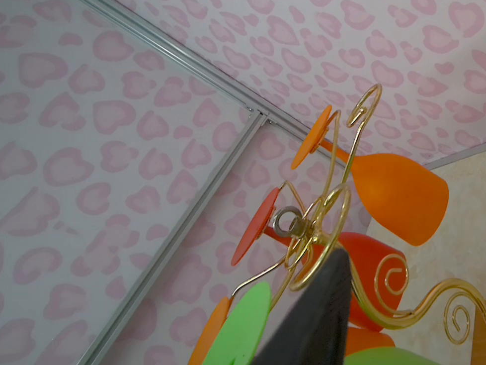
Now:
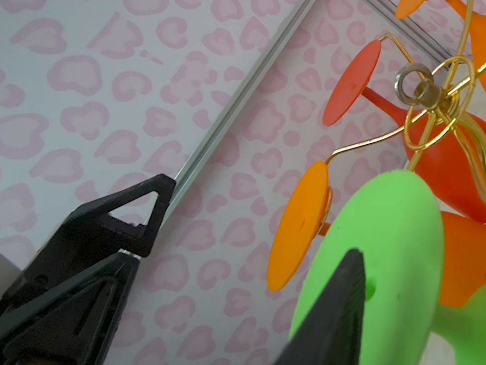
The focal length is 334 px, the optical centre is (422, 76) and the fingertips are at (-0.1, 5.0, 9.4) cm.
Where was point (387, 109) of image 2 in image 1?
[285, 242]
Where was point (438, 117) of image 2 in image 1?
[306, 242]
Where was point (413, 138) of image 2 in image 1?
[294, 263]
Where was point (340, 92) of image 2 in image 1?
[246, 237]
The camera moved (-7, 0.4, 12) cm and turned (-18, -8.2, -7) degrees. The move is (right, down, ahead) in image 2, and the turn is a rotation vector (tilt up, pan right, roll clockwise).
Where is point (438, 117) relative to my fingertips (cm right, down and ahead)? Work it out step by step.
Match in image 1: (306, 242)
Lens distortion: small
Without the rotation = (306, 242) rotated by (18, 8.2, 7) degrees = (354, 112)
Shift in x = 354 - 438 = -84 px
Pixels from centre = 354 - 422 = -68 px
Depth = (focal length * move right - pixels from centre * move ahead) / shift = (334 * (-7) - (-68) * 12) / (-84) = (-2338 - (-816)) / (-84) = -1522 / (-84) = 18.1 cm
Right of the camera = (x - centre x) * depth / focal length = (438 - 422) * 18.1 / 334 = 0.9 cm
Down from the camera = (y - centre y) * depth / focal length = (117 - 76) * 18.1 / 334 = 2.2 cm
From the fingertips = (right, down, depth) - fingertips = (0.9, 2.2, 18.1) - (-0.1, 5.0, 9.4) = (1.0, -2.8, 8.7) cm
Between the fingers? no
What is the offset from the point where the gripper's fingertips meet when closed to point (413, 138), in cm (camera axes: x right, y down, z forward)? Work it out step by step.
Match in image 1: (294, 263)
Lens distortion: small
Without the rotation = (294, 263) rotated by (18, 8.2, 7) degrees = (344, 126)
Shift in x = 344 - 413 = -69 px
Pixels from centre = 344 - 422 = -78 px
Depth = (focal length * move right - pixels from centre * move ahead) / shift = (334 * (-7) - (-78) * 12) / (-69) = (-2338 - (-936)) / (-69) = -1402 / (-69) = 20.3 cm
Right of the camera: about -0.5 cm
Down from the camera: about 3.5 cm
From the fingertips = (right, down, depth) - fingertips = (-0.5, 3.5, 20.3) - (-0.1, 5.0, 9.4) = (-0.4, -1.5, 10.9) cm
Between the fingers? no
